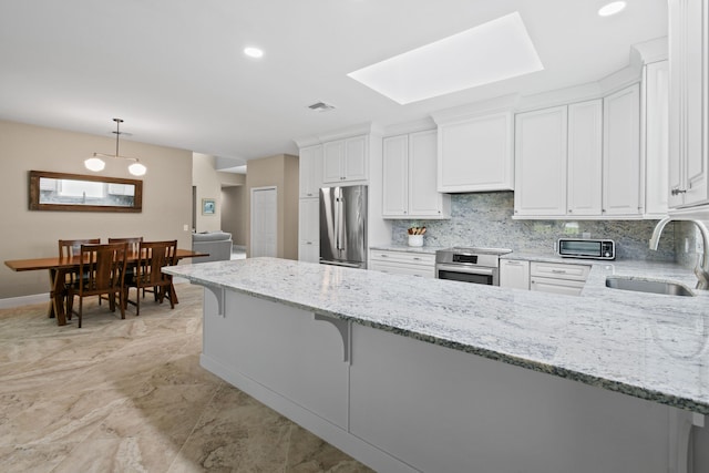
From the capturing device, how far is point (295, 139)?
548 cm

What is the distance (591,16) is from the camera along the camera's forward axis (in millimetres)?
2201

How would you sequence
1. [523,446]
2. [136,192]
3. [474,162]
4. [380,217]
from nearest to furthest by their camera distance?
[523,446] → [474,162] → [380,217] → [136,192]

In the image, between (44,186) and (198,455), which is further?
(44,186)

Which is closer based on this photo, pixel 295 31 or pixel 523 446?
pixel 523 446

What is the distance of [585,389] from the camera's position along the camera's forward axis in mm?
1077

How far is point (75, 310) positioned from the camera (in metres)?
4.52

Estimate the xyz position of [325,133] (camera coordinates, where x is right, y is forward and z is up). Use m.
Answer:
(-0.43, 5.06, 1.52)

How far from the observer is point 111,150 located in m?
5.69

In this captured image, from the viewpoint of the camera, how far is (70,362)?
290cm

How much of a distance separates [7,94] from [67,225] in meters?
2.17

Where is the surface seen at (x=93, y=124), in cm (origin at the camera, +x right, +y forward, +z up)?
(-365, 479, 157)

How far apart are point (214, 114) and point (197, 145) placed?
2.05 m

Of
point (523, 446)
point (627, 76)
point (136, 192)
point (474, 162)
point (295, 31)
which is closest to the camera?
point (523, 446)

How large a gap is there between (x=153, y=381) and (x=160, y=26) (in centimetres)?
257

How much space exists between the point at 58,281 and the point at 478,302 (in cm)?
464

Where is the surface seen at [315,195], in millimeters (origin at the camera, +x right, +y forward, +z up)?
(-618, 5387, 645)

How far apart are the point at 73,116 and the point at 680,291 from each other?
6370mm

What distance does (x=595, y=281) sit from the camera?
7.04 feet

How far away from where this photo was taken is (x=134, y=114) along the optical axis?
14.1 feet

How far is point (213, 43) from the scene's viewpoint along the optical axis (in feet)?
8.52

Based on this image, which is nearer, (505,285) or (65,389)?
(65,389)

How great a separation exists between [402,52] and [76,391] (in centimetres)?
348
